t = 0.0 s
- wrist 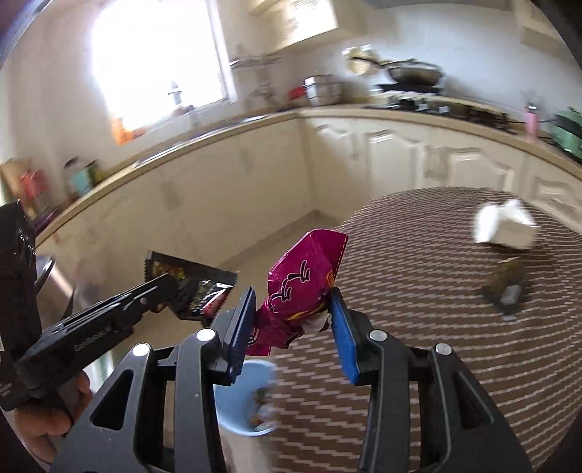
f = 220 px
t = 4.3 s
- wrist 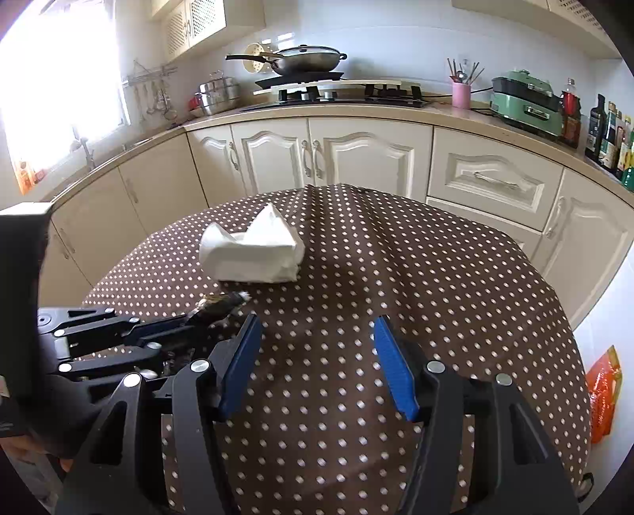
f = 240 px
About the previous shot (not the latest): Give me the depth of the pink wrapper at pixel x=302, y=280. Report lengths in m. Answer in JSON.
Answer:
{"estimate_m": 0.111}
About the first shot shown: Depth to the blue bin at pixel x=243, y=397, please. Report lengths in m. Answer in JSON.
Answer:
{"estimate_m": 0.629}
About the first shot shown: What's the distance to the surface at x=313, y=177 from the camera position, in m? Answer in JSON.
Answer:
{"estimate_m": 1.453}
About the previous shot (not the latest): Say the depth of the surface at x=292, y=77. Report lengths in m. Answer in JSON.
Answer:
{"estimate_m": 1.619}
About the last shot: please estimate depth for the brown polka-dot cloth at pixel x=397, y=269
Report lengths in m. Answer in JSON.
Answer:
{"estimate_m": 0.208}
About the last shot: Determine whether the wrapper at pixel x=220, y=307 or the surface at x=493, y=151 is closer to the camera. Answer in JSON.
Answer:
{"estimate": "wrapper at pixel x=220, y=307"}
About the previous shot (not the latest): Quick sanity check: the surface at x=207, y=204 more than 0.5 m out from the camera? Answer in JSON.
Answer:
{"estimate": true}
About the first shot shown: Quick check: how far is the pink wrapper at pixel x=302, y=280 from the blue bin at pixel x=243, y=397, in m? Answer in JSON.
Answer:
{"estimate_m": 0.766}
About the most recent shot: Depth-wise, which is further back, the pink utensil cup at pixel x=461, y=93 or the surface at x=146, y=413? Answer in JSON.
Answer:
{"estimate": "pink utensil cup at pixel x=461, y=93"}
